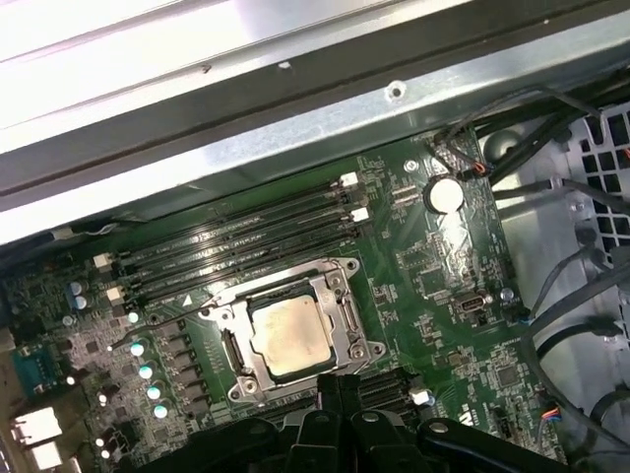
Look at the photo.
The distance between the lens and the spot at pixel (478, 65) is 8.6 centimeters.
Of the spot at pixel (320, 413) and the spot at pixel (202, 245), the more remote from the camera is the spot at pixel (202, 245).
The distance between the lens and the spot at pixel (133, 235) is 23.4 centimeters.
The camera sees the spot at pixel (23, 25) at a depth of 24.2 centimeters.
